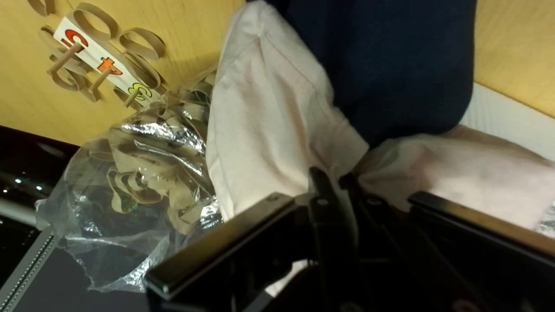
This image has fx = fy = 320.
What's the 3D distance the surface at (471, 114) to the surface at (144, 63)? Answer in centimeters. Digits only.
35.3
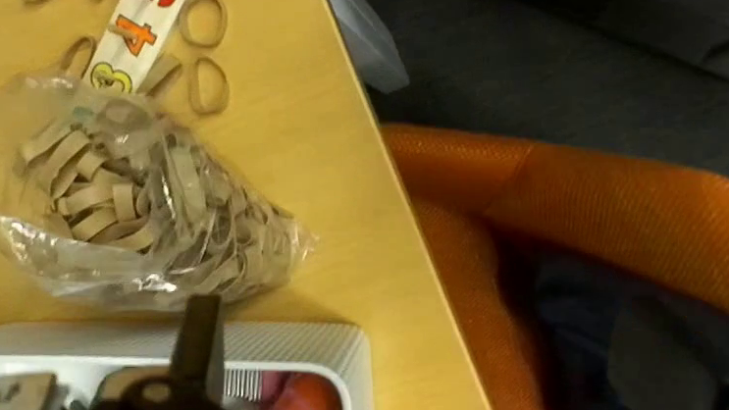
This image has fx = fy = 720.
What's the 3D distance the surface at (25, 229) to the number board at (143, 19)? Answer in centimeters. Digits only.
27.6
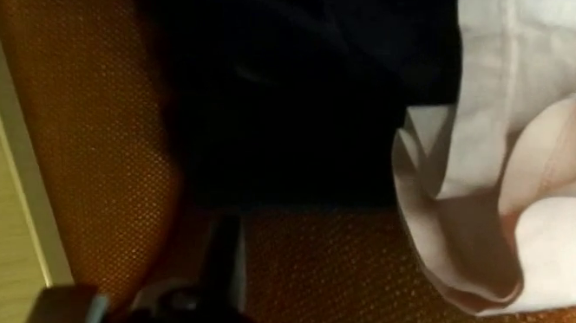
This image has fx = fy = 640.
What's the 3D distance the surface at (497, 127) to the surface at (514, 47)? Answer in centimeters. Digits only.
3.2
